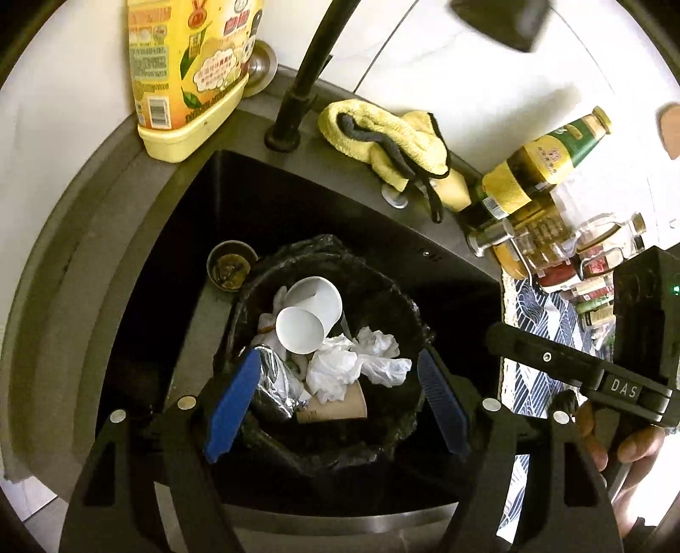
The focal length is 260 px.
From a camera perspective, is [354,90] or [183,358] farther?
[183,358]

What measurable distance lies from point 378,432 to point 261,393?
13.8 centimetres

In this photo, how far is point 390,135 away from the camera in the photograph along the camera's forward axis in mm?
261

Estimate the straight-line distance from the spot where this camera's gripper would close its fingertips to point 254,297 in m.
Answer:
0.164

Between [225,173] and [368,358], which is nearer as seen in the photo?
[225,173]

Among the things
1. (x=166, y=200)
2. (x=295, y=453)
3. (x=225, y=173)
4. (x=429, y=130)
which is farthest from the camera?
(x=429, y=130)

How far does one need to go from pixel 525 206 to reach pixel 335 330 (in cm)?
31.9

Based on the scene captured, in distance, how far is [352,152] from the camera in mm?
276

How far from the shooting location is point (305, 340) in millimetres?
270

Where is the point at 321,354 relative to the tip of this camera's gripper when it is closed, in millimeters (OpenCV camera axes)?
(-23, 46, 163)

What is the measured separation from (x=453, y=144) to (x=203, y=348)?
451mm

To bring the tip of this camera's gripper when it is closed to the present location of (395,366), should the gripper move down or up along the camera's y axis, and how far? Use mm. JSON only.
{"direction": "down", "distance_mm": 64}

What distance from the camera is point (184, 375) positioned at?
29.6cm

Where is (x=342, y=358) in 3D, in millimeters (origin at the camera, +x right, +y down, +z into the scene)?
(1, 86, 296)

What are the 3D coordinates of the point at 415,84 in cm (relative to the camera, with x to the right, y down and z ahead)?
(9.0, -24.3, 24.4)

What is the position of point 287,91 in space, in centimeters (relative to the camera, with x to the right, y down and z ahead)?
(-4.9, -17.3, 18.7)

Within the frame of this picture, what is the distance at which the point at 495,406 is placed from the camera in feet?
0.230

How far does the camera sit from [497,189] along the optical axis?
0.282 meters

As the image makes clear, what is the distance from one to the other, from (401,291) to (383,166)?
15.5cm

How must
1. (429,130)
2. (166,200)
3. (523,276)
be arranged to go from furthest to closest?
(523,276), (429,130), (166,200)

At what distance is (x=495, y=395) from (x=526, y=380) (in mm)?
93

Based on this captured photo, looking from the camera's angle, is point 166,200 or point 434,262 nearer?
point 166,200

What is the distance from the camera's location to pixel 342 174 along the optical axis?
10.65 inches

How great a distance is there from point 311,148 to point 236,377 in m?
0.256

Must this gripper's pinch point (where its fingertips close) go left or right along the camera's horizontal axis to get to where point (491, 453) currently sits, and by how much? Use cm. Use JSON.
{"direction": "right", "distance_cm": 4.1}

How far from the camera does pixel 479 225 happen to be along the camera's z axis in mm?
323

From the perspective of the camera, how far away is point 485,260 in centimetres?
33.2
